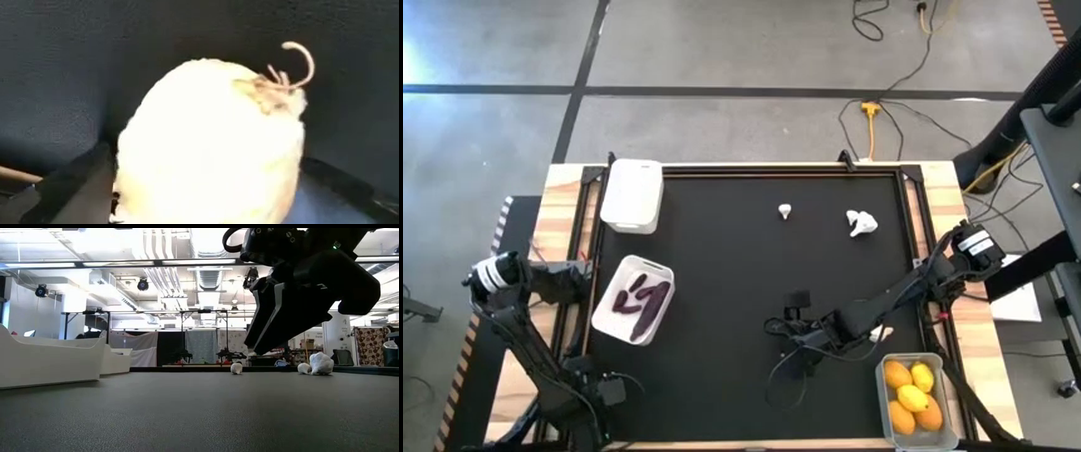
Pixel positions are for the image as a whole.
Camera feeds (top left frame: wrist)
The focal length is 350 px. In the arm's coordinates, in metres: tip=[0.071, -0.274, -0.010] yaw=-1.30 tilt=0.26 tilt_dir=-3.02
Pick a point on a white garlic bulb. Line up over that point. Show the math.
White garlic bulb: pixel (205, 157)
Spot straight below the gripper: (192, 156)
Offset right in the image ≈ 0.002 m
Offset up in the image ≈ 0.017 m
Image right, in the arm's axes = (cos(yaw), sin(yaw)) = (cos(-1.30), sin(-1.30)) = (0.267, -0.964)
Image up, in the arm's axes = (-sin(yaw), cos(yaw)) = (0.964, 0.267)
Move = offset right · image right + offset up · image up = 0.002 · (0.267, -0.964) + 0.017 · (0.964, 0.267) = (0.017, 0.003) m
Goal = tip + move = (0.071, -0.274) + (0.017, 0.003) = (0.088, -0.271) m
Distance to move = √(0.017² + 0.003²) = 0.017 m
Lined up already (within 0.02 m)? 0.017 < 0.02, so yes
